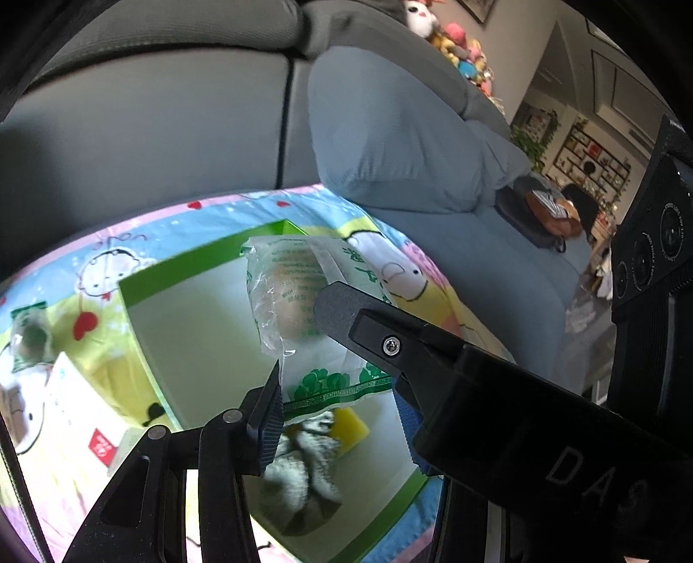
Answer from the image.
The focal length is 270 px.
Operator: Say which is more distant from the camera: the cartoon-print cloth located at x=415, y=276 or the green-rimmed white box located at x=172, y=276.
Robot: cartoon-print cloth
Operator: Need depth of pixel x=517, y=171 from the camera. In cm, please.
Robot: 102.4
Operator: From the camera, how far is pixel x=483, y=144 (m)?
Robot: 0.783
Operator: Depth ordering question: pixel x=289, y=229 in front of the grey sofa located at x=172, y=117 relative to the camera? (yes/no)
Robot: Yes.
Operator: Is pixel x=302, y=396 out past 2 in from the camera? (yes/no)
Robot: Yes.
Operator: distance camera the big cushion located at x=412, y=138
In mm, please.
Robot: 482
